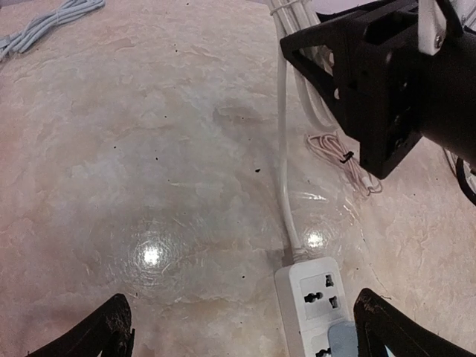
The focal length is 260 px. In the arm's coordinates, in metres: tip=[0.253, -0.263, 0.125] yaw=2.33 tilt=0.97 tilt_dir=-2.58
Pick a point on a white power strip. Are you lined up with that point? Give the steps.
White power strip: at (309, 288)
Spot straight below the gripper: (202, 308)
Offset right in the picture: about 0.082 m
Offset up in the picture: about 0.013 m
Picture right, in the arm's axes = (cos(yaw), sin(yaw)) = (cos(2.33), sin(2.33)) = (-0.688, 0.725)
Picture up, in the arm's axes = (-sin(yaw), cos(yaw)) = (-0.725, -0.688)
Move = offset right * picture right + offset up * picture up = 0.082 * (-0.688, 0.725) + 0.013 * (-0.725, -0.688) = (-0.066, 0.051) m
Goal = tip + move = (0.253, -0.263) + (-0.066, 0.051) = (0.187, -0.212) m
Length of the move = sqrt((-0.066)^2 + 0.051^2) = 0.083 m
Lined up (within 0.02 m)? 0.083 >= 0.02, so no
